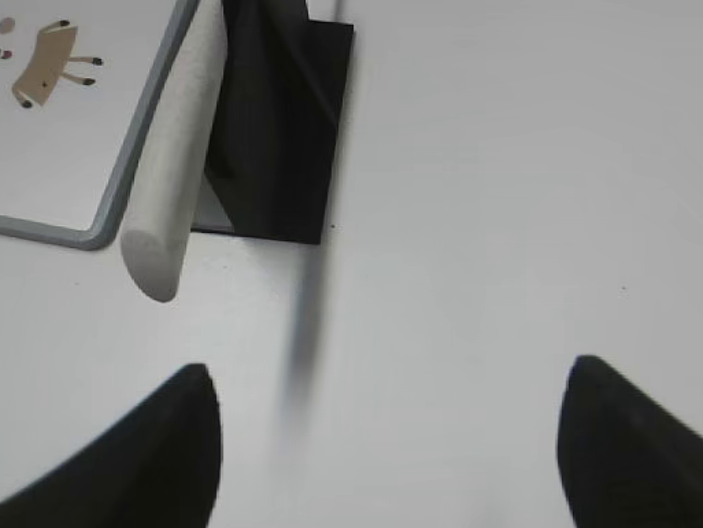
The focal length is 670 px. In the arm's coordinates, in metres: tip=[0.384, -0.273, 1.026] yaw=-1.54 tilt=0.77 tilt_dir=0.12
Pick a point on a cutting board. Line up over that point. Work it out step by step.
Cutting board: at (67, 51)
Spot straight below the gripper: (428, 480)
Gap right in the picture ~ -0.221 m
Gap up in the picture ~ 0.262 m
Picture right, in the arm's axes = (cos(yaw), sin(yaw)) = (cos(-1.54), sin(-1.54)) = (0.031, -1.000)
Picture up, in the arm's axes = (-sin(yaw), cos(yaw)) = (1.000, 0.031)
Move = gap right * picture right + gap up * picture up = -0.221 * (0.031, -1.000) + 0.262 * (1.000, 0.031) = (0.255, 0.229) m
Goal = tip + move = (0.384, -0.273) + (0.255, 0.229) = (0.639, -0.044) m
Length of the move = sqrt(0.255**2 + 0.229**2) = 0.343 m
Lined up to begin with (within 0.02 m)? 0.343 >= 0.02, so no
